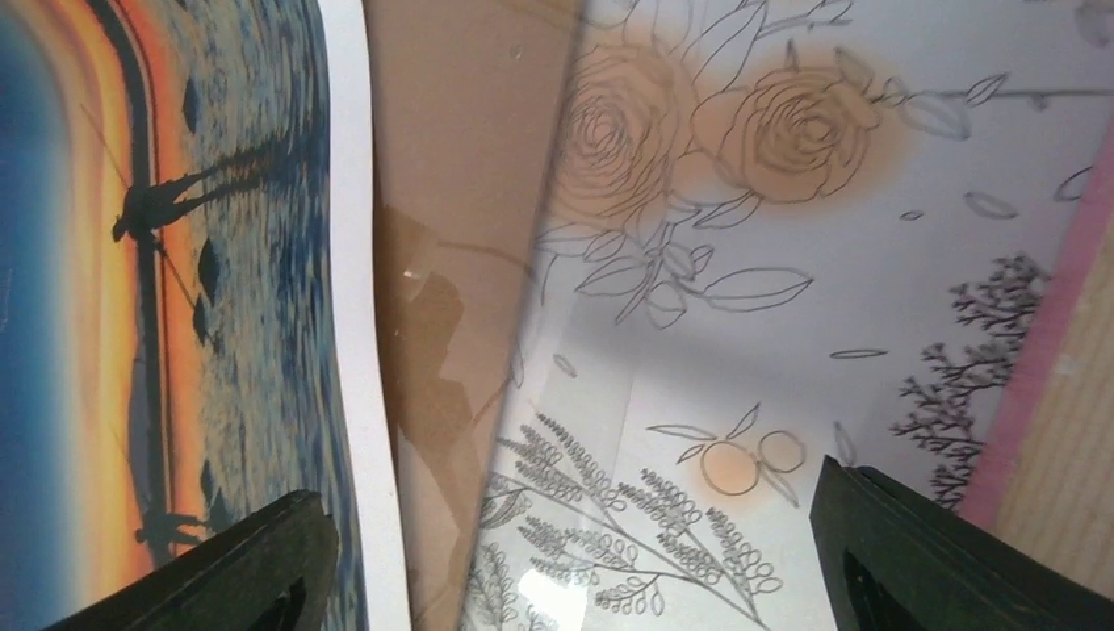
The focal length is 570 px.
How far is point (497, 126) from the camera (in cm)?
13.7
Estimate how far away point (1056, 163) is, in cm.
9.0
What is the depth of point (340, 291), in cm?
15.4
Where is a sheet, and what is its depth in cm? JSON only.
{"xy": [825, 154], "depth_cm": 10.6}
